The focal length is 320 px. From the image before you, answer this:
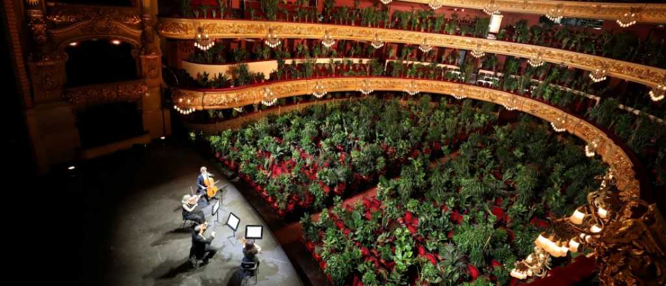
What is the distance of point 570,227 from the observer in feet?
13.9

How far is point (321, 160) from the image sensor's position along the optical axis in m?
14.5

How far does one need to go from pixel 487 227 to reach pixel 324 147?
7742mm

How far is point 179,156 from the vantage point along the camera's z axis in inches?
546

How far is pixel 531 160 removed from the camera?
16.2 meters

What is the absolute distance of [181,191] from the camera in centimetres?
1152

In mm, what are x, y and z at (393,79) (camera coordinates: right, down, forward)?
(4023, -4241, 21719)

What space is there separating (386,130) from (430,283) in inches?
386

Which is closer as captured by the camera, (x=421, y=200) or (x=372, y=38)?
(x=421, y=200)

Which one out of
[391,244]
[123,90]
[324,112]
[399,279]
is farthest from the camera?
[324,112]

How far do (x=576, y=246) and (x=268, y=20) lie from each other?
48.0 feet

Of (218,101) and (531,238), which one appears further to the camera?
(218,101)

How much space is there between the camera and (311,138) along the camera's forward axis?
1631 cm

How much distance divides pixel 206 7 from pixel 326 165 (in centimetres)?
841

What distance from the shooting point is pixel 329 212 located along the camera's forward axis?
40.9ft

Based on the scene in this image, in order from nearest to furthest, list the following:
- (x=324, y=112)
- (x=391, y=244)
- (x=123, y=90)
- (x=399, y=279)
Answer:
(x=399, y=279) < (x=391, y=244) < (x=123, y=90) < (x=324, y=112)

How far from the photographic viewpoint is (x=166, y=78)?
47.6ft

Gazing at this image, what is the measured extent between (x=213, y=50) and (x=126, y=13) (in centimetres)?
366

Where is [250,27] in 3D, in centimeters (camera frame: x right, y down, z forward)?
(-384, -535, 1505)

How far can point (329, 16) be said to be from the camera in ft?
61.3

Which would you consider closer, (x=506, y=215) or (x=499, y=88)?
(x=506, y=215)

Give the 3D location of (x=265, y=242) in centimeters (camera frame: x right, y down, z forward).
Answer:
(-202, 300, 977)

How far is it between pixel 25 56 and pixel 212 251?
8.92 m
